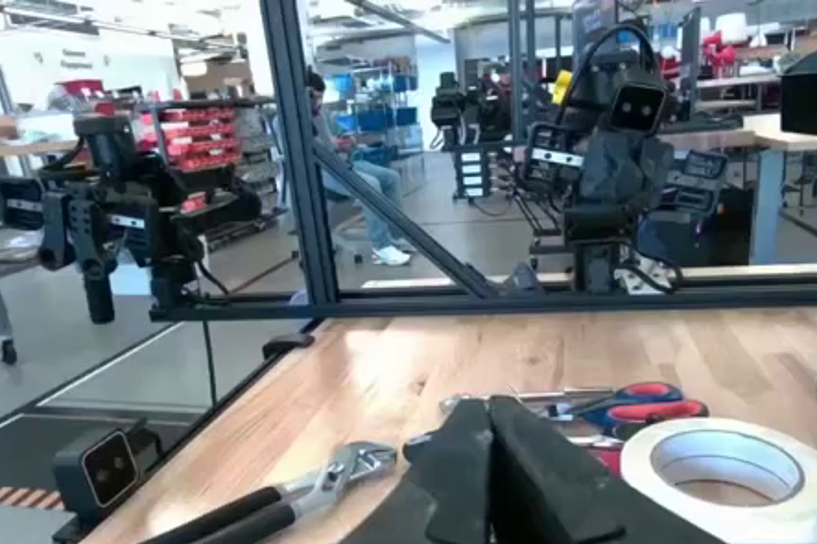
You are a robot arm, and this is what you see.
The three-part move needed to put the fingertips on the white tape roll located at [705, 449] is seventeen centimetres to the right, fourteen centimetres down and twenty-three centimetres forward.
